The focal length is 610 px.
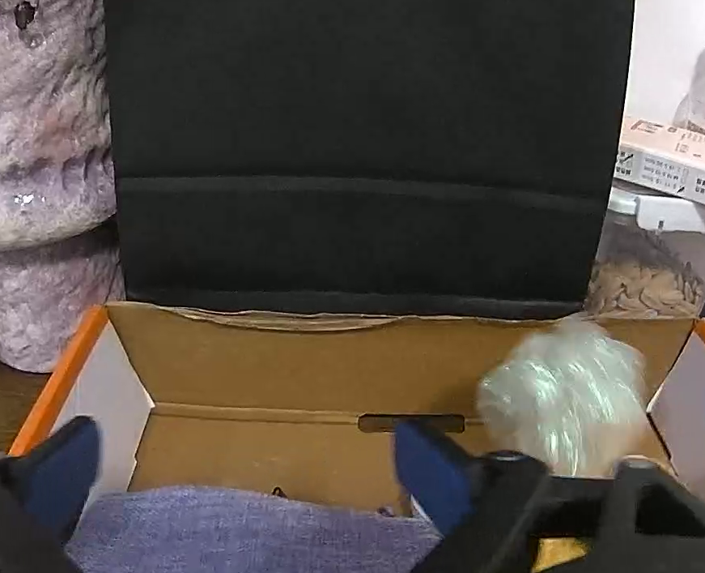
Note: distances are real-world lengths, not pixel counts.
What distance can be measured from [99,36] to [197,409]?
0.202 metres

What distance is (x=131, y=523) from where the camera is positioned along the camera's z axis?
208 millimetres

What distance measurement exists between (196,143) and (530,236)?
0.173 metres

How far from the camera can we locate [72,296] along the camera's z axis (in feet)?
1.046

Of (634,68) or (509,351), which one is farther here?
(634,68)

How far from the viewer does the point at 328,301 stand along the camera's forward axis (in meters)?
0.310

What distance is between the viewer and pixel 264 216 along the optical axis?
0.293m

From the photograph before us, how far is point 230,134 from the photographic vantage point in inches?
10.78

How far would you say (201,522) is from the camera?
20.9 centimetres

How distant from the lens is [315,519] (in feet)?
0.700

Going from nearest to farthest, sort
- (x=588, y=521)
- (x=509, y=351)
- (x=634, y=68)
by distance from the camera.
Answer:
(x=588, y=521)
(x=509, y=351)
(x=634, y=68)

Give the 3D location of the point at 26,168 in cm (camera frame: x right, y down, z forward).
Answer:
(-15.7, -5.8, 25.8)

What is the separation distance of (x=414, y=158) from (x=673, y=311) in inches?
8.01

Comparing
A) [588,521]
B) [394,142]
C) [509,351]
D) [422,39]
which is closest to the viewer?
[588,521]

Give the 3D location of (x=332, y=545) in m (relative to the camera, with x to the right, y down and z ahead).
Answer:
(-0.005, 0.091, 0.200)

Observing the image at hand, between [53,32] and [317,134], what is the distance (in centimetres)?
13.7

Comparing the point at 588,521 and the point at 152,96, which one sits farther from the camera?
the point at 152,96

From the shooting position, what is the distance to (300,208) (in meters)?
0.293

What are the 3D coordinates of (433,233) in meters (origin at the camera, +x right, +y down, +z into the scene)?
(0.041, -0.026, 0.301)

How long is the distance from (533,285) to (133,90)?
227mm

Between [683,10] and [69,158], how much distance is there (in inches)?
16.41

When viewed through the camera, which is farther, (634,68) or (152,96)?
(634,68)

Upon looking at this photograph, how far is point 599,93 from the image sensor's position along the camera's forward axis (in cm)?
26.2
